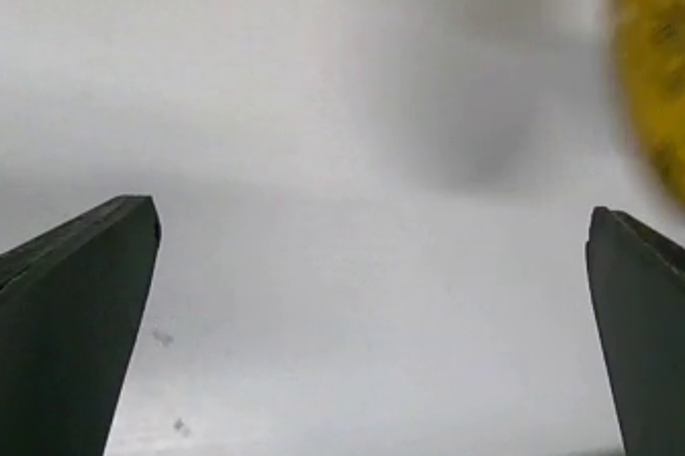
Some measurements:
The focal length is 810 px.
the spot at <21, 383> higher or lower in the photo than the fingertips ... lower
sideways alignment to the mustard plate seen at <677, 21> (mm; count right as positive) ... 115
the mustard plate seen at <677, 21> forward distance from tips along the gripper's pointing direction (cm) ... 15.5
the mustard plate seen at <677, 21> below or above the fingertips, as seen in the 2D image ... above
